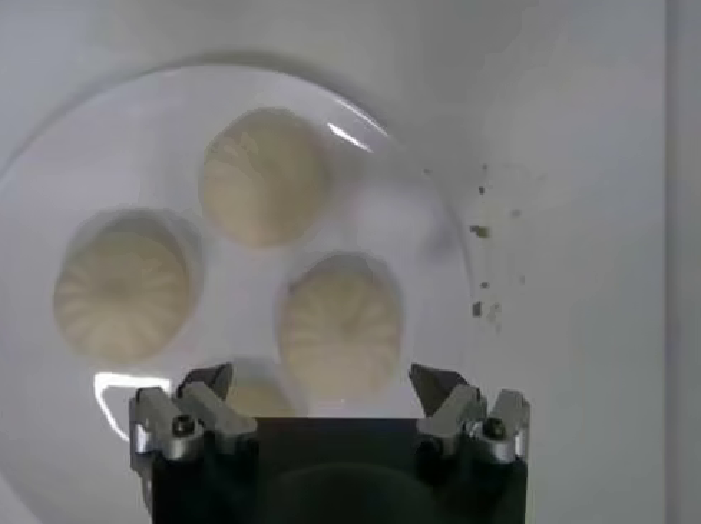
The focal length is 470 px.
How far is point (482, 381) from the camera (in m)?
0.313
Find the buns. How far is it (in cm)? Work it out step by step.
Location: (268, 176)
Edge pixels: (223, 226), (313, 126)
Size in pixels = sqrt((313 - 223)^2 + (226 - 126)^2) = 135 px
Real size ≈ 8.2 cm
Distance = focal length * real size / size in pixels = 470 * 8.2 / 135 = 28.5 cm
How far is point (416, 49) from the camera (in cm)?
31.4
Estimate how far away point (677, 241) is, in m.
0.329
